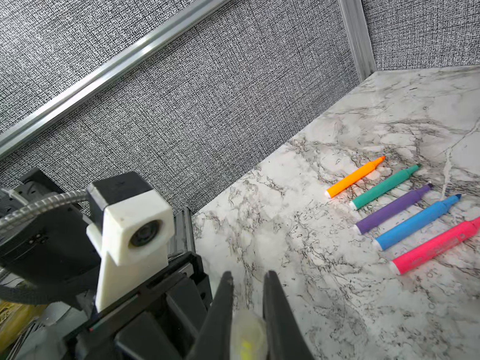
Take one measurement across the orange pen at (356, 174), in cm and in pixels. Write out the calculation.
Real size ≈ 12.3 cm
Edge pixels: (326, 195), (384, 157)
Size in the image = √((384 - 326)² + (195 - 157)²) = 69 px
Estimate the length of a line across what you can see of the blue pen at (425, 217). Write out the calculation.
Real size ≈ 12.1 cm
Edge pixels: (375, 247), (461, 196)
Size in the image = √((461 - 375)² + (247 - 196)²) = 100 px
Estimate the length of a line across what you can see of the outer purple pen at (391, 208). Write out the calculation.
Real size ≈ 11.7 cm
Edge pixels: (357, 230), (432, 184)
Size in the image = √((432 - 357)² + (230 - 184)²) = 88 px
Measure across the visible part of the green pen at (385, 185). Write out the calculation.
Real size ≈ 12.2 cm
Edge pixels: (352, 207), (420, 164)
Size in the image = √((420 - 352)² + (207 - 164)²) = 80 px
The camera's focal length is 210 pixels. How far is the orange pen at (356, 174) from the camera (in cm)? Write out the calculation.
Distance from the camera = focal length × real size / size in the image = 210 × 12.3 / 69 = 37.4 cm
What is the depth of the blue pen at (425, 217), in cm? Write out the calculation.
Distance from the camera = focal length × real size / size in the image = 210 × 12.1 / 100 = 25.4 cm
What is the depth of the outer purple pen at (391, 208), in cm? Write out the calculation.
Distance from the camera = focal length × real size / size in the image = 210 × 11.7 / 88 = 27.9 cm
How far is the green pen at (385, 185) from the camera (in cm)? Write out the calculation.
Distance from the camera = focal length × real size / size in the image = 210 × 12.2 / 80 = 32.0 cm
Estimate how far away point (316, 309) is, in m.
0.262
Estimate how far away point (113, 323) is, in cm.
12.9
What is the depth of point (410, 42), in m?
0.569
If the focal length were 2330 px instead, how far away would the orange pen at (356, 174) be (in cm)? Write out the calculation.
Distance from the camera = focal length × real size / size in the image = 2330 × 12.3 / 69 = 415.3 cm
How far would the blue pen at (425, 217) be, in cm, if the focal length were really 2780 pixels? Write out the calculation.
Distance from the camera = focal length × real size / size in the image = 2780 × 12.1 / 100 = 336.4 cm
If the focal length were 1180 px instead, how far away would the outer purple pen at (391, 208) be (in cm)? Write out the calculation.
Distance from the camera = focal length × real size / size in the image = 1180 × 11.7 / 88 = 156.9 cm
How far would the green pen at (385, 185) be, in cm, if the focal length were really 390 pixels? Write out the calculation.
Distance from the camera = focal length × real size / size in the image = 390 × 12.2 / 80 = 59.5 cm
